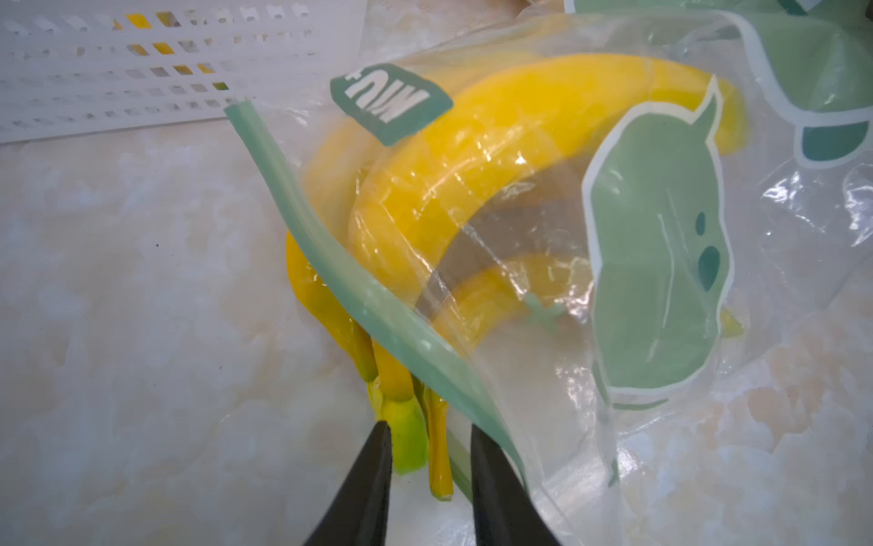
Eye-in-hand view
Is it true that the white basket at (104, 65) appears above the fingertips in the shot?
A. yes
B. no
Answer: A
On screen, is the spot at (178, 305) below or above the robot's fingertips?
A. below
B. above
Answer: B
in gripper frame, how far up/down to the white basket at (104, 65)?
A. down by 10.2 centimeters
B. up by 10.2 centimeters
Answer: B
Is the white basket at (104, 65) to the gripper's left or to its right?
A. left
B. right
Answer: A
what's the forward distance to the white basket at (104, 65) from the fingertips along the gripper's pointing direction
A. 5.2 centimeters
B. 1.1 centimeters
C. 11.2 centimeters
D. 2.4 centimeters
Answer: C
